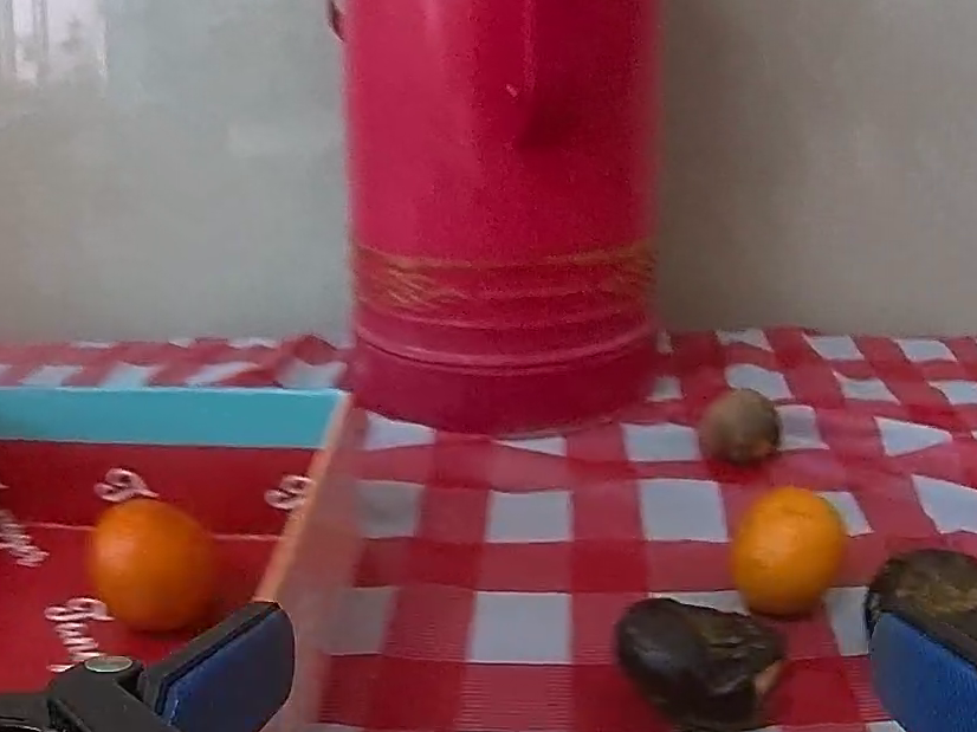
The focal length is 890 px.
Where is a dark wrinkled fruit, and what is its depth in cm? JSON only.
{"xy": [706, 667], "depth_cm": 21.2}
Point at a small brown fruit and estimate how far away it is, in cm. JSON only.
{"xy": [739, 427], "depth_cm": 35.0}
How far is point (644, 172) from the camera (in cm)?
37.9
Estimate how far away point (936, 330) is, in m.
0.528
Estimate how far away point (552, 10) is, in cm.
28.7
